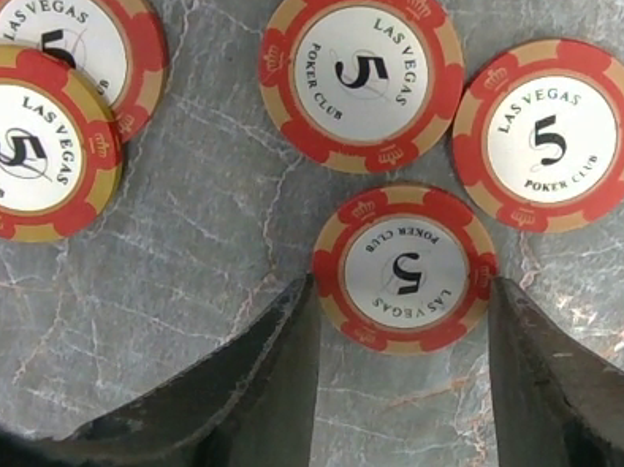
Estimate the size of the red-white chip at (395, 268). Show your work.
Physical size ≈ 4.0 cm
Opposite edges: (312, 268), (496, 268)
Size in pixels = 496 - 312 = 184 px
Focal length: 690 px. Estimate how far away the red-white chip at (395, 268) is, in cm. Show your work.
Depth = focal length * physical size / size in pixels = 690 * 4.0 / 184 = 15.0 cm
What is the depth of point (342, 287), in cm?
14.9
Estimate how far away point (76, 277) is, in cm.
15.1
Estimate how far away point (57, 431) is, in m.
0.164
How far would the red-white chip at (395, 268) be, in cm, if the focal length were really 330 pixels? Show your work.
Depth = focal length * physical size / size in pixels = 330 * 4.0 / 184 = 7.2 cm
